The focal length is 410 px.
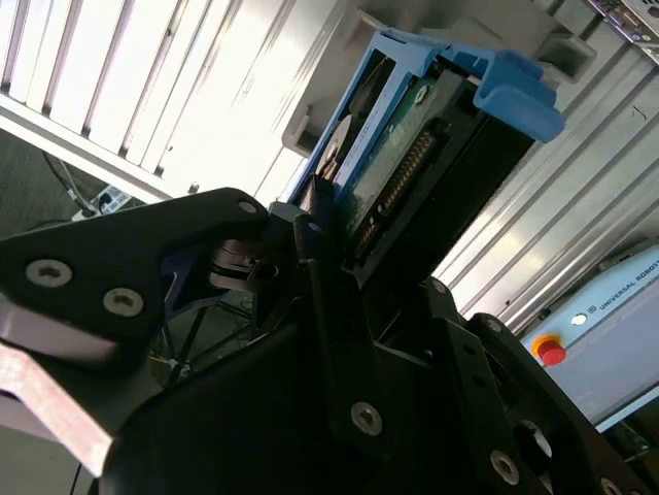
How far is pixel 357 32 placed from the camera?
359mm

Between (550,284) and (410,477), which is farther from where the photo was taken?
(550,284)

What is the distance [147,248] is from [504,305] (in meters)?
0.52

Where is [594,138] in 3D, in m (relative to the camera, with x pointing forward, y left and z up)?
(0.414, -0.274, 0.109)

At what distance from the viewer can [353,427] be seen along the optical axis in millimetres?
62

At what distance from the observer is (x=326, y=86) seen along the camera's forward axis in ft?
1.26

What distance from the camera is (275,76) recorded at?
15.34 inches

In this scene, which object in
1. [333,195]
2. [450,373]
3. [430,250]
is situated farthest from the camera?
[333,195]

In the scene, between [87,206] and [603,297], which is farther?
[87,206]

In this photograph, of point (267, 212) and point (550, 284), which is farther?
point (550, 284)

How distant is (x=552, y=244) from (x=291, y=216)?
446mm

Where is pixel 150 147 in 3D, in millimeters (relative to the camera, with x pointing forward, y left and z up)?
(425, 185, 102)

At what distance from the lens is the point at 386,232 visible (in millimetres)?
115

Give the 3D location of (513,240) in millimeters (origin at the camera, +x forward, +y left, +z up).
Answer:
(473, -216, 6)

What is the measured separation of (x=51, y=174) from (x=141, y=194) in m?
1.12

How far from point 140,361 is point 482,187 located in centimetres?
8.4

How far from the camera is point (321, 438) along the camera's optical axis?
63 millimetres

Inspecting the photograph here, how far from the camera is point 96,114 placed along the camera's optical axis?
1.345 feet

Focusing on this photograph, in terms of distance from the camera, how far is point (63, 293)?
0.06 m

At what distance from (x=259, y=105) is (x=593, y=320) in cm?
44.9

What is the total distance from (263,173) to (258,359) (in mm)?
381

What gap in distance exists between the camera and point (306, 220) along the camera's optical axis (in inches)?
4.69

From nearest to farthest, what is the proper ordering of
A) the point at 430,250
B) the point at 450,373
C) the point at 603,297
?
1. the point at 450,373
2. the point at 430,250
3. the point at 603,297
